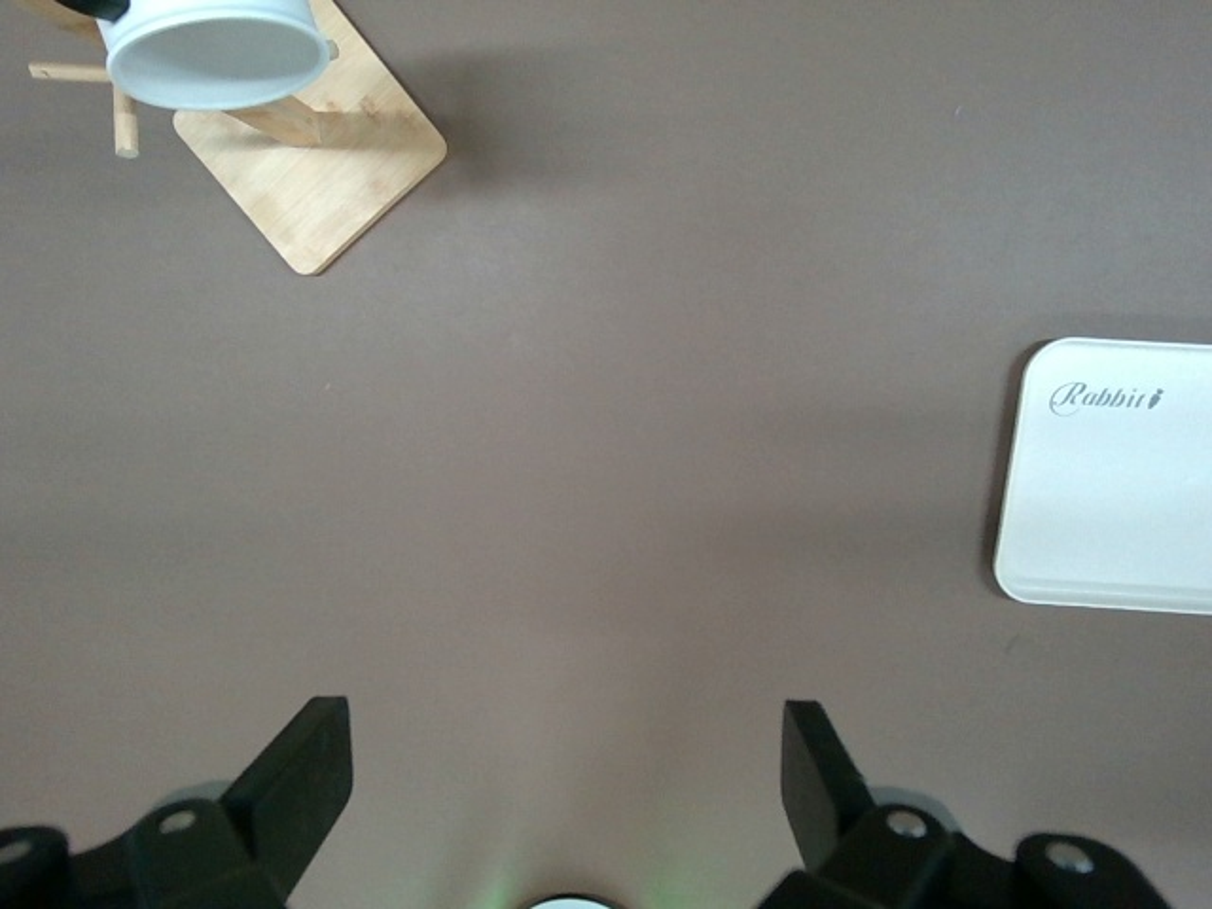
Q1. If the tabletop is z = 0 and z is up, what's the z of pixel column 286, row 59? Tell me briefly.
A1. Relative to the tabletop, the height of pixel column 286, row 59 is 24.3 cm.

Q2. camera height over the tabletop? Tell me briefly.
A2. The lens's height over the tabletop is 60.8 cm.

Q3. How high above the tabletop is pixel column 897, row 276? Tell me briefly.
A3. Relative to the tabletop, the height of pixel column 897, row 276 is 0.0 cm.

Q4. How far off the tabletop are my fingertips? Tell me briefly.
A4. The fingertips are 45.8 cm off the tabletop.

